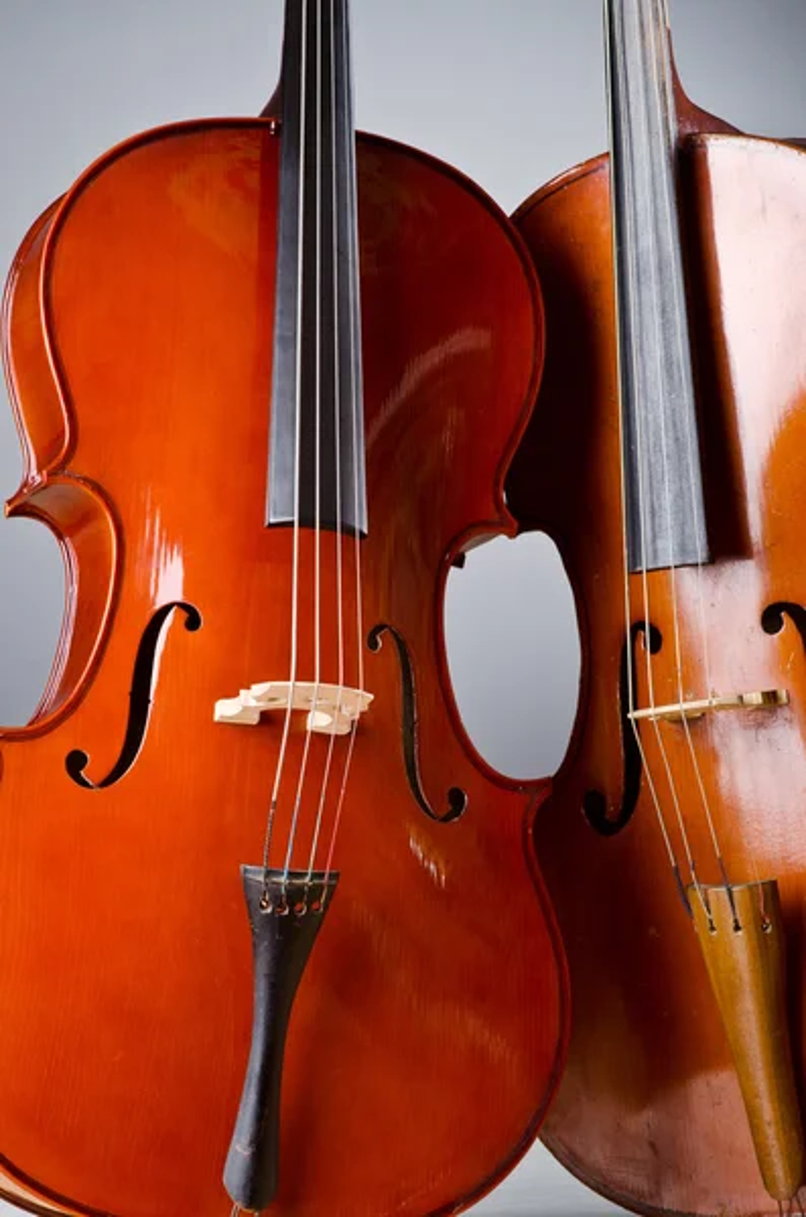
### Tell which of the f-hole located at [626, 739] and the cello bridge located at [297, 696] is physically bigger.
the f-hole

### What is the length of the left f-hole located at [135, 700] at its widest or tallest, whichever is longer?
0.13 m

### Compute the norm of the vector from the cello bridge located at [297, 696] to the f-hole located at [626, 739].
0.28 m

